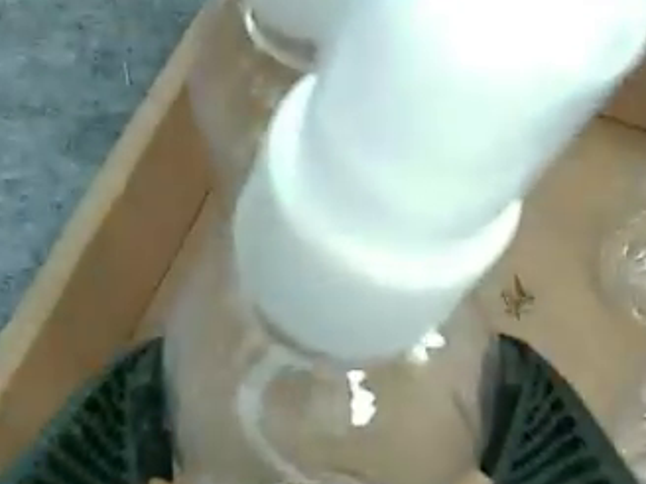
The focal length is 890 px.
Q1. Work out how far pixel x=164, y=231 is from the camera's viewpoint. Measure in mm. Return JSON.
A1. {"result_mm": 187}

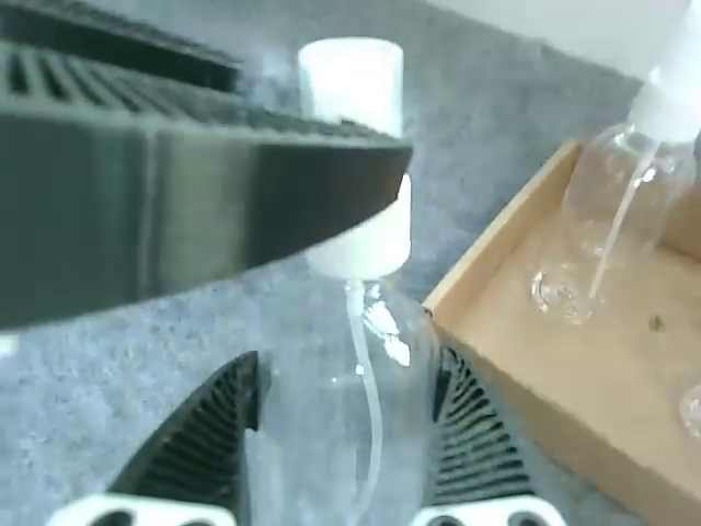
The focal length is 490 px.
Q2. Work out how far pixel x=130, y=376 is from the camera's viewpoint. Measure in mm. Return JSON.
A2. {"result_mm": 236}

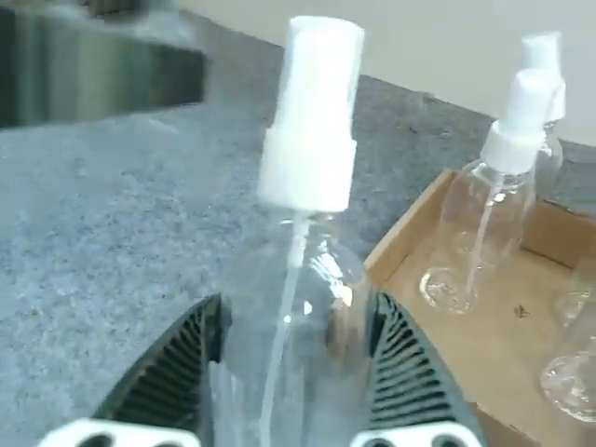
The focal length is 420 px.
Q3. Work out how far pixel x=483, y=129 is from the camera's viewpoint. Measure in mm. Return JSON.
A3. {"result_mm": 420}

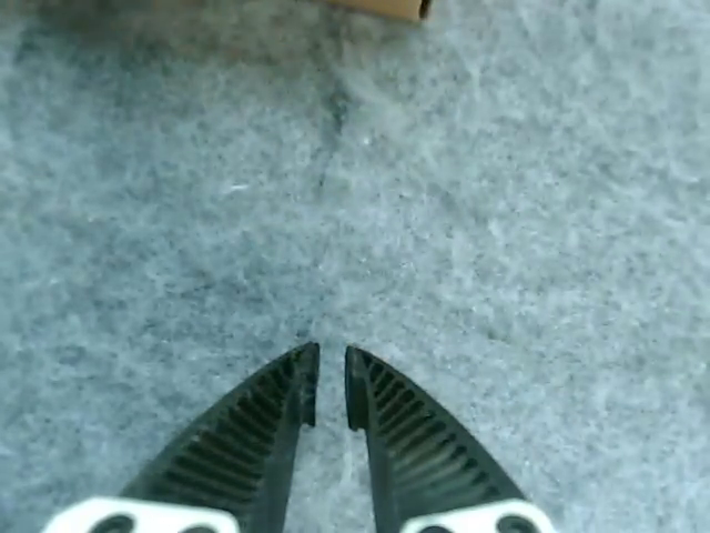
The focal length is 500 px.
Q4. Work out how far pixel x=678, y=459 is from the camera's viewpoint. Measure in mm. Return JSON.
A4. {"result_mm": 138}

